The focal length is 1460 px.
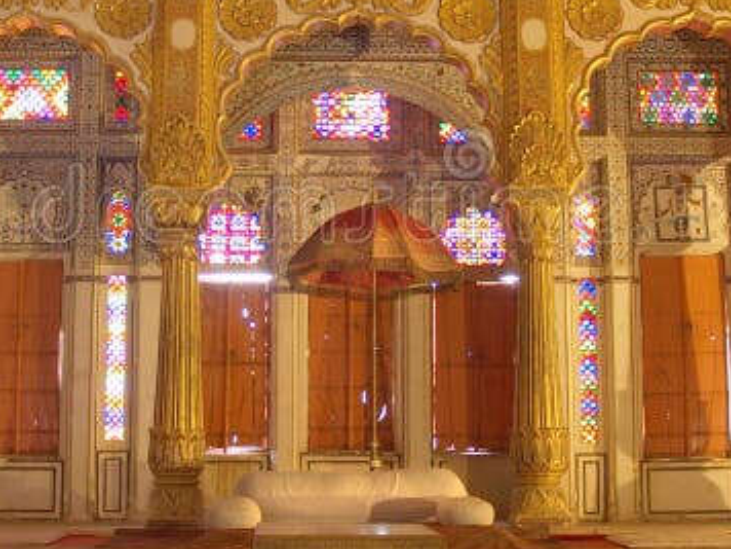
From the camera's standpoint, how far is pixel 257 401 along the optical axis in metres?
14.0

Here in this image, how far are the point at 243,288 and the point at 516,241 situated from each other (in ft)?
11.8

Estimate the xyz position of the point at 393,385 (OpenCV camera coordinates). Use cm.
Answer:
(26, 106, 1407)

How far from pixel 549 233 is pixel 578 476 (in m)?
3.43

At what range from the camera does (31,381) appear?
13.9 m

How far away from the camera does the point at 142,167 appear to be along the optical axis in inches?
448

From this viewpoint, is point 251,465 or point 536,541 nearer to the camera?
point 536,541

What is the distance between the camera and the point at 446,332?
46.5 ft

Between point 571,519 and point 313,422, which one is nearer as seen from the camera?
point 571,519

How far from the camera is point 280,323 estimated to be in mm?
13965

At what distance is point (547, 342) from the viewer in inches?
448

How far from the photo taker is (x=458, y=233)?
14.2 meters

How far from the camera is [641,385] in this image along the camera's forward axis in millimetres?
14028

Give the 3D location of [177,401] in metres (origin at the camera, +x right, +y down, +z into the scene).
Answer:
(-1.43, 0.97, 11.17)

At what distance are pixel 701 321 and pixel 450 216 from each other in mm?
2603

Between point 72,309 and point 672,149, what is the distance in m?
5.97

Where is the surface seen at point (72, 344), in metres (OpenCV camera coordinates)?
(-2.76, 0.66, 13.80)

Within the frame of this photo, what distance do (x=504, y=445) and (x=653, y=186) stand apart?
2.90 metres

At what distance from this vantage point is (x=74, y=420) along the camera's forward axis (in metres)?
13.8

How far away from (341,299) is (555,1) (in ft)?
13.0

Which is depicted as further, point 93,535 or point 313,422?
point 313,422
